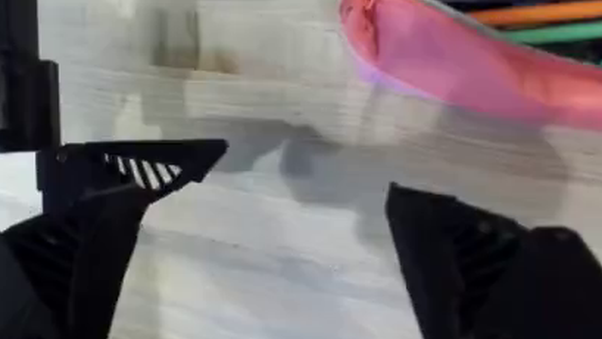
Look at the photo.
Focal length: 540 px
**Need depth of the bag at x=518, y=62 from the camera.**
29.5 centimetres

**Estimate how far from the lens the spot at x=496, y=134 is.**
38.4 centimetres

**How far is the bag at x=518, y=62 located from the spot at x=246, y=289?**
27.0 centimetres

**Is the spot at x=246, y=289 less than 20 centimetres away from where the picture was taken? Answer yes or no.**
No

**How much farther into the scene does the spot at x=451, y=189 lie than the spot at x=540, y=21?**
7.0 centimetres

